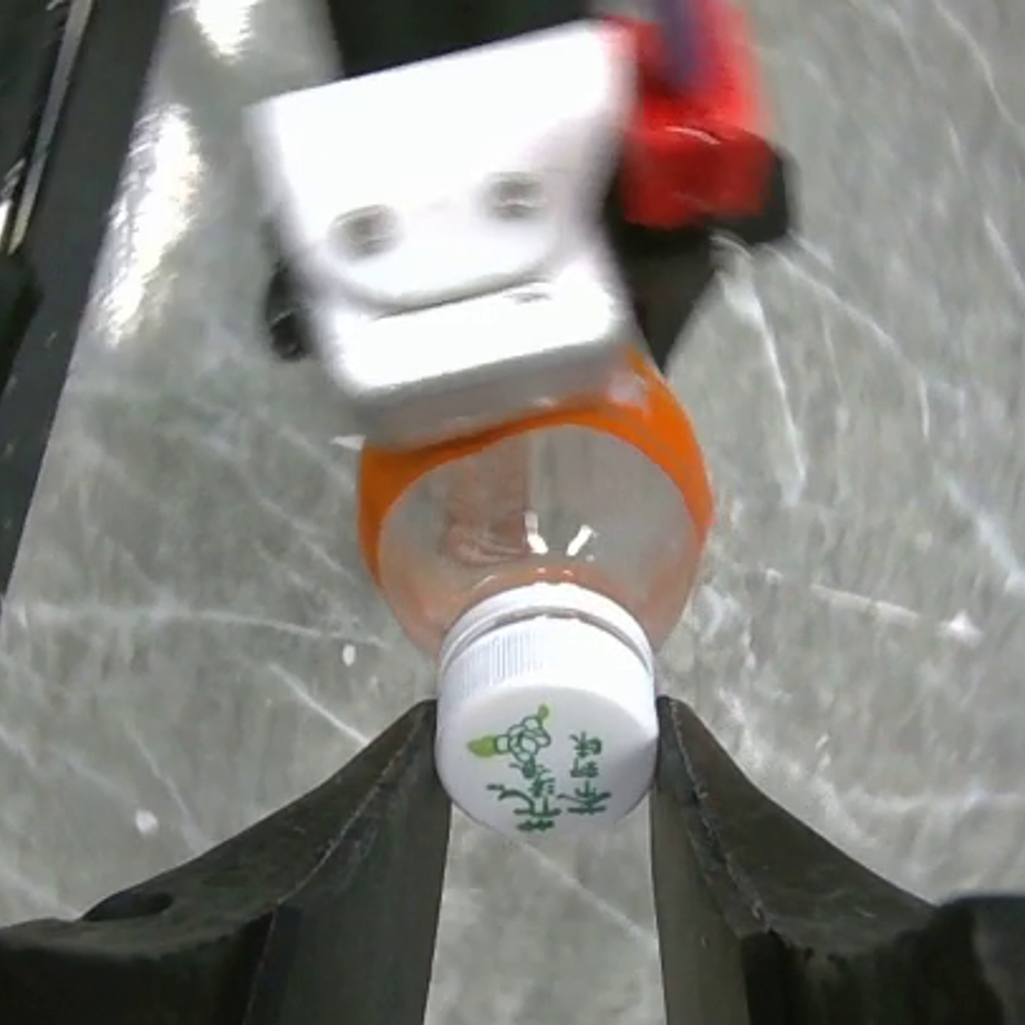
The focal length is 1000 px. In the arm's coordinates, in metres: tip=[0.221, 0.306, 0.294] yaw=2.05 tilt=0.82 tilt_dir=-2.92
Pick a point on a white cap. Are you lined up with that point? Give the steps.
White cap: pixel (549, 700)
Spot straight below the gripper: (546, 723)
Gap right in the image ≈ -0.005 m
Gap up in the image ≈ 0.008 m
Image right, in the arm's axes = (cos(yaw), sin(yaw)) = (cos(2.05), sin(2.05)) = (-0.461, 0.887)
Image up, in the arm's axes = (-sin(yaw), cos(yaw)) = (-0.887, -0.461)
Move = gap right × image right + gap up × image up = -0.005 × (-0.461, 0.887) + 0.008 × (-0.887, -0.461) = (-0.005, -0.008) m
New position = tip + move = (0.221, 0.306) + (-0.005, -0.008) = (0.216, 0.298) m
Length of the move = √((-0.005)² + (-0.008)²) = 0.009 m
Lined up (within 0.02 m)? 0.009 < 0.02, so yes
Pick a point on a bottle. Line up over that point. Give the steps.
Bottle: pixel (531, 549)
Spot straight below the gripper: (546, 723)
Gap right in the image ≈ -0.002 m
Gap up in the image ≈ 0.026 m
Image right, in the arm's axes = (cos(yaw), sin(yaw)) = (cos(2.05), sin(2.05)) = (-0.461, 0.887)
Image up, in the arm's axes = (-sin(yaw), cos(yaw)) = (-0.887, -0.461)
Move = gap right × image right + gap up × image up = -0.002 × (-0.461, 0.887) + 0.026 × (-0.887, -0.461) = (-0.022, -0.014) m
New position = tip + move = (0.221, 0.306) + (-0.022, -0.014) = (0.199, 0.292) m
Length of the move = √((-0.022)² + (-0.014)²) = 0.026 m
Lined up before moving (within 0.02 m)? 0.026 ≥ 0.02, so no
